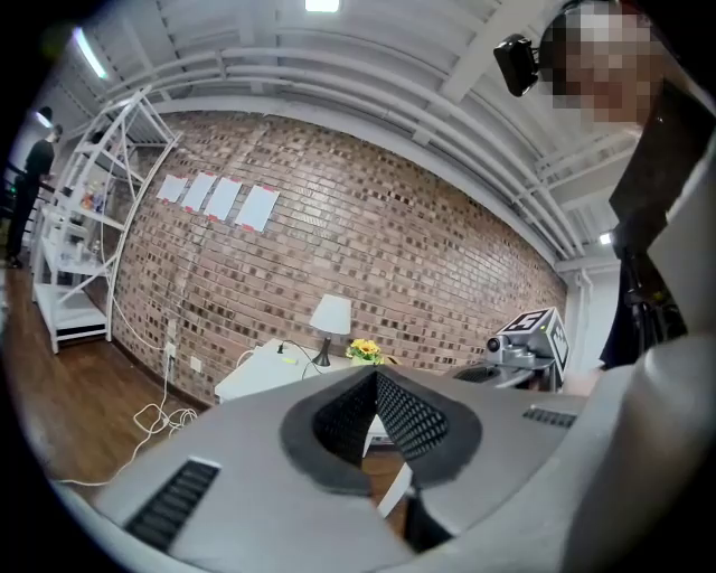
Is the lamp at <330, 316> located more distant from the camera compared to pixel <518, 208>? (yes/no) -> No
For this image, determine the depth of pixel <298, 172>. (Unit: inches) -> 39.4 in
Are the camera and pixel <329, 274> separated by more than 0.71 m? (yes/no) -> Yes
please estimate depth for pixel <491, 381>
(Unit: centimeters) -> 13.3 cm
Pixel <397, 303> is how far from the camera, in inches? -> 43.9 in
